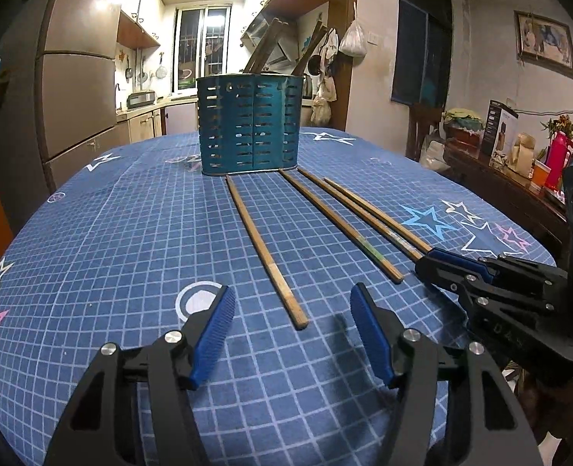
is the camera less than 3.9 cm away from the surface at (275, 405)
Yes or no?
no

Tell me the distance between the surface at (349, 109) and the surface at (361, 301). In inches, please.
About 57.5 in apart.

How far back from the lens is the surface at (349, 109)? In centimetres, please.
Roughly 127.5 cm.

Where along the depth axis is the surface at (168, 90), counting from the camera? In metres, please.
The surface at (168, 90) sits about 2.457 m away.

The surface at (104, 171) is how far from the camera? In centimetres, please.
The depth is 35.2 cm.

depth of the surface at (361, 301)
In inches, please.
About 4.0 in from the camera.

